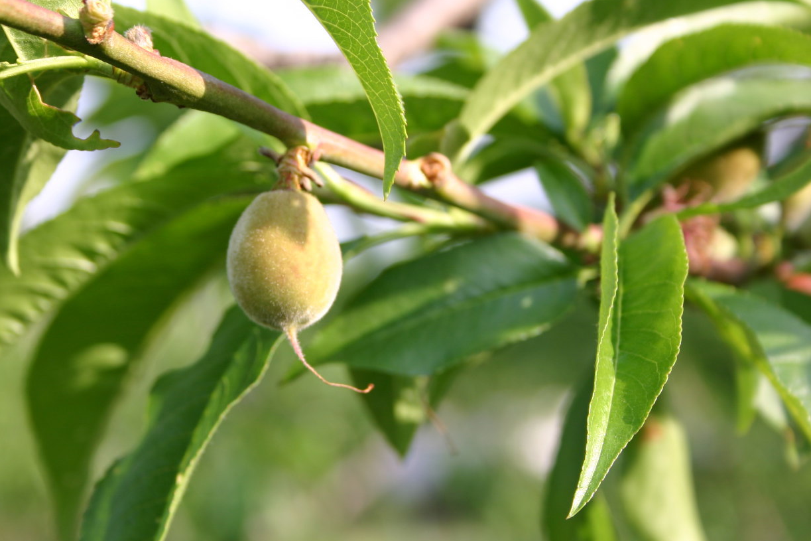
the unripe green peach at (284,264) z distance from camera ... 15.8 cm
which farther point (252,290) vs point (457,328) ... point (457,328)
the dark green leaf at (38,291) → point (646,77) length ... 12.2 cm
